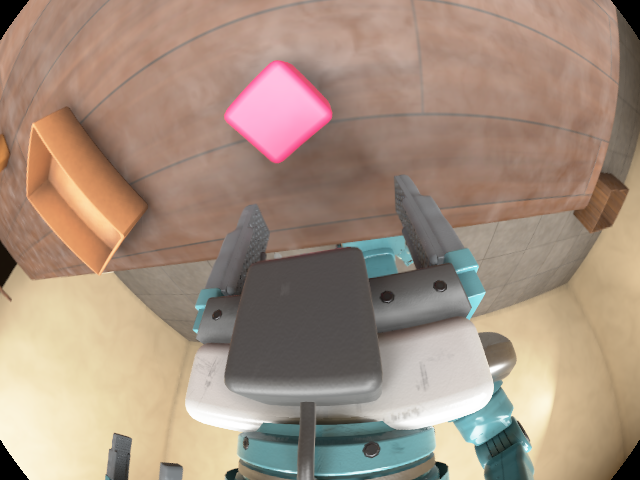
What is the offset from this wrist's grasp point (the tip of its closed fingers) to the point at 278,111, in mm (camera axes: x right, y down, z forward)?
(-28, -48, -44)

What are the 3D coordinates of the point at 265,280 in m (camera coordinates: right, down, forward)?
(-0.013, 0.010, 0.054)

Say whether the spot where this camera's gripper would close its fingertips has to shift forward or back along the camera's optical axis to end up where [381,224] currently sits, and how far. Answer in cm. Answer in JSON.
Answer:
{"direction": "forward", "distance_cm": 7.4}

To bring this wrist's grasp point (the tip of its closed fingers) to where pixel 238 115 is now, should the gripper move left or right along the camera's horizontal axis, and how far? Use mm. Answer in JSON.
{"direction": "left", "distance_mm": 52}

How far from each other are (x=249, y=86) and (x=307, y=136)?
4.6 centimetres

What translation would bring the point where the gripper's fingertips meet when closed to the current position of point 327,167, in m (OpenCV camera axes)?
(0.001, -0.038, 0.032)

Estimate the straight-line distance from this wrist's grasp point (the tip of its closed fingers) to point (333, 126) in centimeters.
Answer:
6.6

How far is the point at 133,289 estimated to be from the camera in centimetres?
175.1

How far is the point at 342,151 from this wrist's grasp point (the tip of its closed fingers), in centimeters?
5.6

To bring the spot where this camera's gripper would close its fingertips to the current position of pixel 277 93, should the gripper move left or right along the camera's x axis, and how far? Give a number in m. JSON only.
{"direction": "left", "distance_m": 0.028}

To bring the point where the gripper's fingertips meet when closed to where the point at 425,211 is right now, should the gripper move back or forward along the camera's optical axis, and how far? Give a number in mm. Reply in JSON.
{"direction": "back", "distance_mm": 50}

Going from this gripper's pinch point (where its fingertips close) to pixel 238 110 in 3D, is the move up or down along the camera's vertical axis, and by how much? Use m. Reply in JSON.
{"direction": "up", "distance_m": 0.050}

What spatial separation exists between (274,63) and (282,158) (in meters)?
0.059

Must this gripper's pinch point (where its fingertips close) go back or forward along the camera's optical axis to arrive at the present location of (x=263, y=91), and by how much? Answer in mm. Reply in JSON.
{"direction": "back", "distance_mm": 53}

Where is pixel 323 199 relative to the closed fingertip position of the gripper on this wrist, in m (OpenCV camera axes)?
(-0.002, -0.014, 0.054)

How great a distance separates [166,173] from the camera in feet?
0.604

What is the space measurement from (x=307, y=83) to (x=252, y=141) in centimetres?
4.8

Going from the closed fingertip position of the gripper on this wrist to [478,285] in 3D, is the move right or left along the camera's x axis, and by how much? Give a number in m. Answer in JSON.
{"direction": "right", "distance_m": 0.055}

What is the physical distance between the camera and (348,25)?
0.108 metres

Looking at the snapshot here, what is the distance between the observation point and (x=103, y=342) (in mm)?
1258
